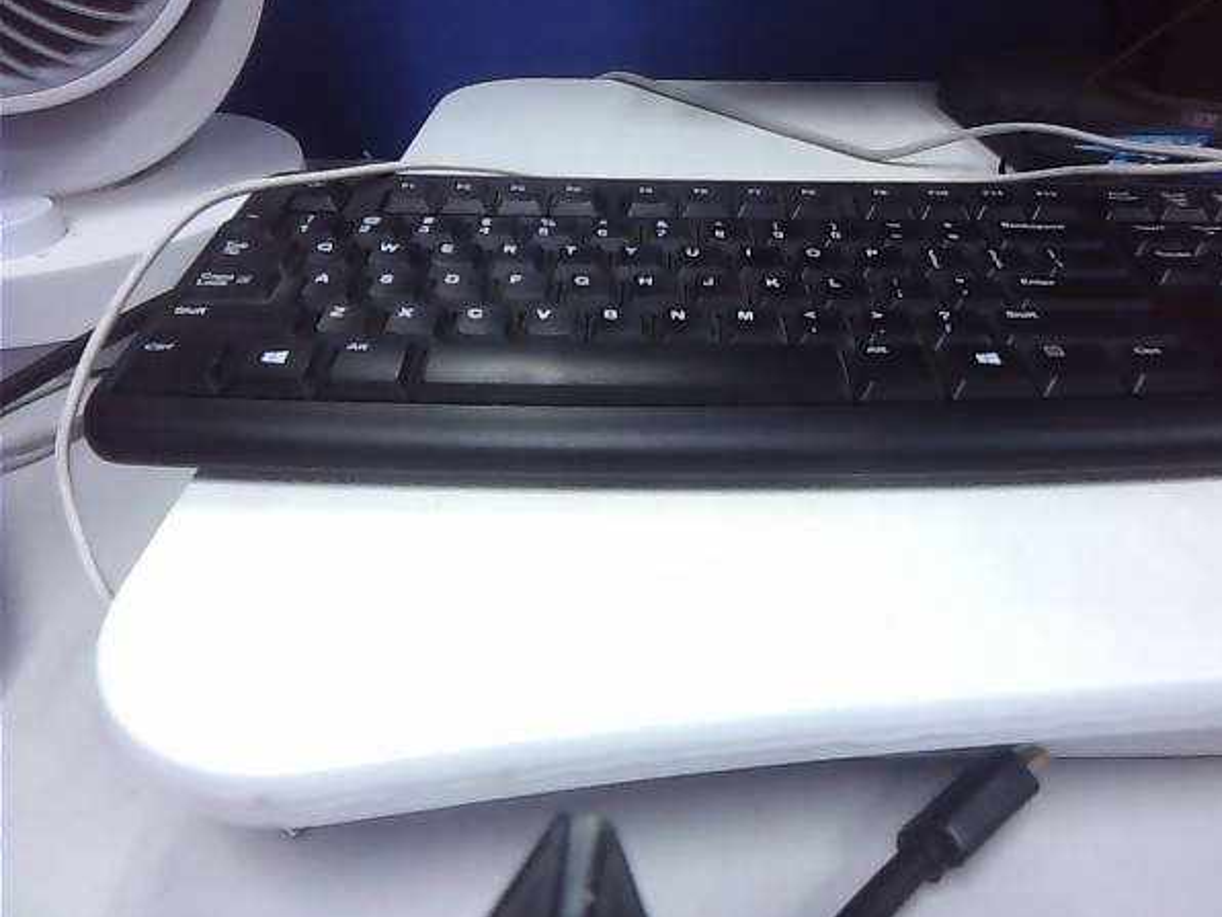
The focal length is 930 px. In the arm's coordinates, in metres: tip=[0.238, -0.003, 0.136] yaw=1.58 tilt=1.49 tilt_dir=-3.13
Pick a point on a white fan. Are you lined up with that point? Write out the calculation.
White fan: pixel (103, 81)
Where the gripper would land if lowered straight down: below the image
Error right in the image ~ -0.222 m
Error up in the image ~ 0.329 m
Image right, in the arm's axes = (cos(yaw), sin(yaw)) = (cos(1.58), sin(1.58)) = (-0.009, 1.000)
Image up, in the arm's axes = (-sin(yaw), cos(yaw)) = (-1.000, -0.009)
Move = error right * image right + error up * image up = -0.222 * (-0.009, 1.000) + 0.329 * (-1.000, -0.009) = (-0.327, -0.225) m
Goal = tip + move = (0.238, -0.003) + (-0.327, -0.225) = (-0.089, -0.228) m
Distance to move = sqrt((-0.327)**2 + (-0.225)**2) = 0.397 m
Lined up (within 0.02 m)? 0.397 >= 0.02, so no
